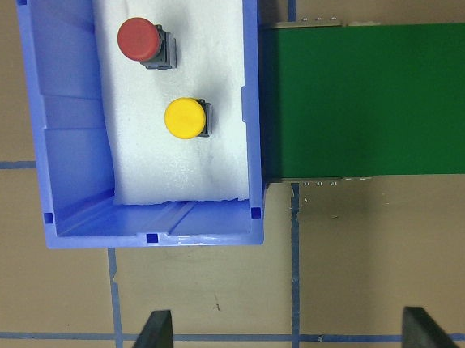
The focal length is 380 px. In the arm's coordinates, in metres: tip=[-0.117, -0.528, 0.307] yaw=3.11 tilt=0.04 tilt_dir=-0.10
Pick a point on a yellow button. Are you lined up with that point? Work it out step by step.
Yellow button: at (185, 119)
Where the gripper would land: (276, 200)
Error right in the picture ≈ -0.084 m
Error up in the picture ≈ 0.096 m
Picture right, in the arm's axes = (cos(yaw), sin(yaw)) = (cos(3.11), sin(3.11)) = (-1.000, 0.032)
Picture up, in the arm's axes = (-sin(yaw), cos(yaw)) = (-0.032, -1.000)
Move = error right × picture right + error up × picture up = -0.084 × (-1.000, 0.032) + 0.096 × (-0.032, -1.000) = (0.081, -0.099) m
Target = tip + move = (-0.117, -0.528) + (0.081, -0.099) = (-0.036, -0.627) m
Distance to move = √(0.081² + (-0.099)²) = 0.128 m
Lined up (within 0.02 m)? 0.128 ≥ 0.02, so no
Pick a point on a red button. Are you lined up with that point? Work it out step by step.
Red button: at (137, 40)
Where the gripper would land: (276, 200)
Error right in the picture ≈ -0.124 m
Error up in the picture ≈ 0.168 m
Picture right, in the arm's axes = (cos(yaw), sin(yaw)) = (cos(3.11), sin(3.11)) = (-1.000, 0.032)
Picture up, in the arm's axes = (-sin(yaw), cos(yaw)) = (-0.032, -1.000)
Move = error right × picture right + error up × picture up = -0.124 × (-1.000, 0.032) + 0.168 × (-0.032, -1.000) = (0.119, -0.172) m
Target = tip + move = (-0.117, -0.528) + (0.119, -0.172) = (0.002, -0.700) m
Distance to move = √(0.119² + (-0.172)²) = 0.209 m
Lined up (within 0.02 m)? 0.209 ≥ 0.02, so no
